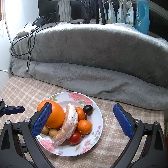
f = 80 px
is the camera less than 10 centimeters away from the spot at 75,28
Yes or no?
No.
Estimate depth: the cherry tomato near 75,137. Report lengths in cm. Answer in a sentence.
The cherry tomato near 75,137 has a depth from the camera of 14.2 centimeters.
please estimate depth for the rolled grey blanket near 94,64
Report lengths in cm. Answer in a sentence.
The distance between the lens and the rolled grey blanket near 94,64 is 24.4 centimeters.
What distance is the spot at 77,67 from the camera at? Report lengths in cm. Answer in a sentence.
The spot at 77,67 lies at roughly 25.0 centimeters from the camera.
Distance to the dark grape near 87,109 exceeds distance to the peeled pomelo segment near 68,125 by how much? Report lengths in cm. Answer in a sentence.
Seen from the camera, the dark grape near 87,109 lies further off than the peeled pomelo segment near 68,125 by about 4.6 centimeters.
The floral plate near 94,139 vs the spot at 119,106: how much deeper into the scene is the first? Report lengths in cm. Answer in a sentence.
Compared with the spot at 119,106, the floral plate near 94,139 is farther from the lens by 4.0 centimeters.
